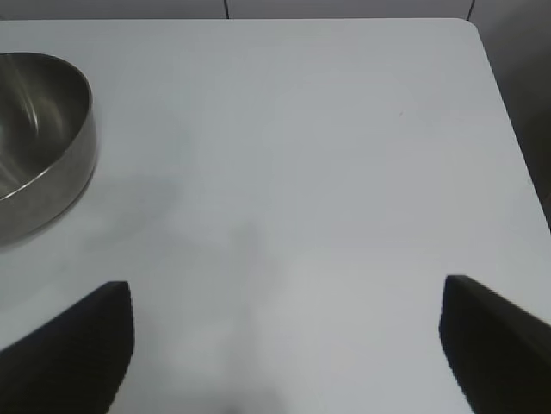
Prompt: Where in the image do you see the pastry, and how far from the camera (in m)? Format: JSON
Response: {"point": null, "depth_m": null}

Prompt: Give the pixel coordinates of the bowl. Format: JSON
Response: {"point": [34, 128]}

